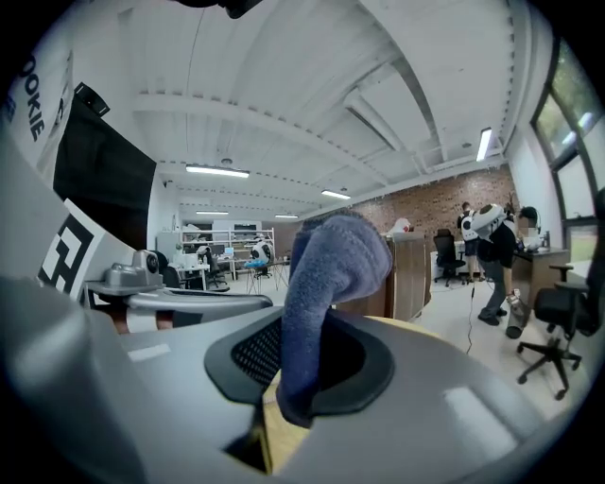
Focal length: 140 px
**What's the camera's distance to the spot at pixel column 335, row 175? Measure in feet.**
Maybe 11.9 feet.

**What's the camera's distance to the spot at pixel column 435, row 212? Measure in feet.**
Maybe 9.3 feet.

**What's the camera's distance to the spot at pixel column 228, row 234? Measure in feet.**
Maybe 16.2 feet.

**What's the camera's distance to the spot at pixel column 369, row 190? Measure in feet.**
Maybe 14.7 feet.

**What's the camera's distance to the spot at pixel column 202, row 147? Measure in feet.**
Maybe 6.7 feet.

**What's the camera's distance to the spot at pixel column 383, row 181? Measure in feet.**
Maybe 12.0 feet.

**So is the spot at pixel column 332, row 273 further from the camera than 0.61 feet, would you say? (yes/no)**
No.

**Distance from the spot at pixel column 228, row 234 to the spot at pixel column 202, row 147? Measure in feet.**
It's about 11.3 feet.

